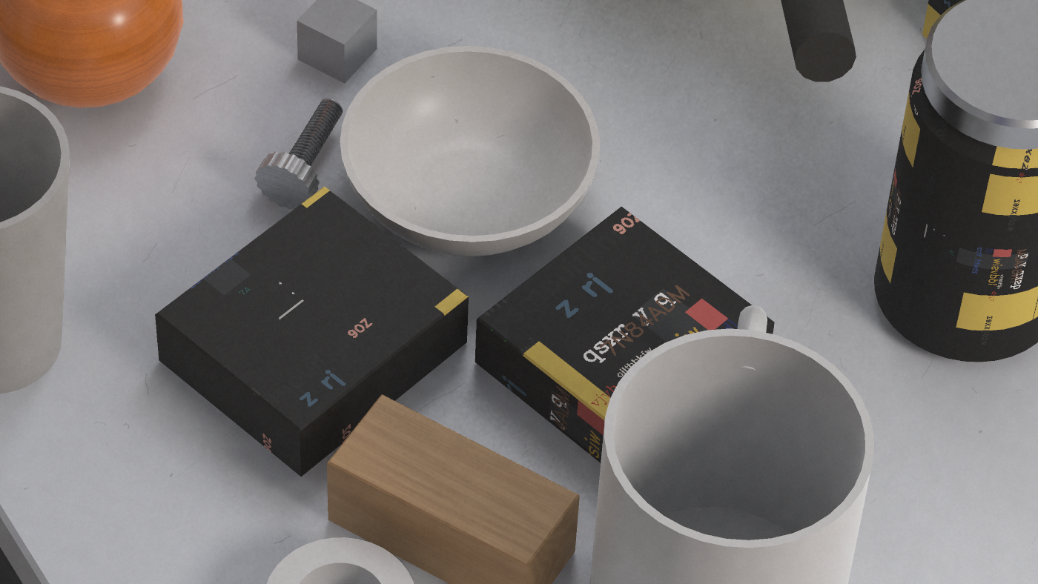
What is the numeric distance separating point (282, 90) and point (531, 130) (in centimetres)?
10.4

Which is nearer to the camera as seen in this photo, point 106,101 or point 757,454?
point 757,454

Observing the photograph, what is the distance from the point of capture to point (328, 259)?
1.24 metres

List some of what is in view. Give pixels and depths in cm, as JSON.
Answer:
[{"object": "bolt", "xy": [295, 167], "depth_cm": 127.1}, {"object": "bowl", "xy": [469, 150], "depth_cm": 130.5}]

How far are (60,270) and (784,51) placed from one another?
32.6cm

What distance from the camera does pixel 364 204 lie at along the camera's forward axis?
49.47 inches

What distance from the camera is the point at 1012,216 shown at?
1.18 m

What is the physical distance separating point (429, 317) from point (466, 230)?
70mm

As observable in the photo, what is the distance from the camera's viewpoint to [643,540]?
108.8 centimetres

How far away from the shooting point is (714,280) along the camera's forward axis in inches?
48.69

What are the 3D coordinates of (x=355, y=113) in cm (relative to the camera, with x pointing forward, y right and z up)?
(127.9, -6.3, 6.9)

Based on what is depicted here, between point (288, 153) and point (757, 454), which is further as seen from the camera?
point (288, 153)

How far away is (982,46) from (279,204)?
28.9 centimetres

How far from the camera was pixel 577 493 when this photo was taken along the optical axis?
1.21 metres

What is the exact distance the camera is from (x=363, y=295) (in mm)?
1225

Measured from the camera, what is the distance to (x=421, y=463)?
1169 millimetres

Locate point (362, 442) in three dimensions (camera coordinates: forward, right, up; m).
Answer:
(1.174, -0.056, -0.054)
